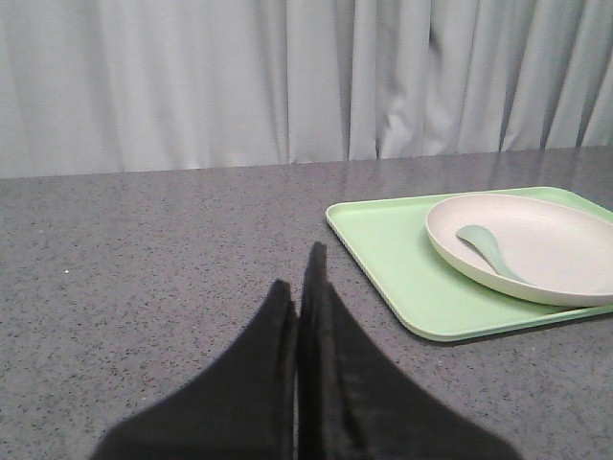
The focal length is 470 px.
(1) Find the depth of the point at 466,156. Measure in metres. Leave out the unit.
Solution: 0.873
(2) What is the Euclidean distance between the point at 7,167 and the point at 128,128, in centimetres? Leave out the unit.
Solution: 17.5
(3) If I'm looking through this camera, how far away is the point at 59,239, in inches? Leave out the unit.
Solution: 20.9
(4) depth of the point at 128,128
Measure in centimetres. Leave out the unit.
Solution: 70.7
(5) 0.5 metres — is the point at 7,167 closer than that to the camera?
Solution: No
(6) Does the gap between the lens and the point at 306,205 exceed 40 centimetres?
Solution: Yes
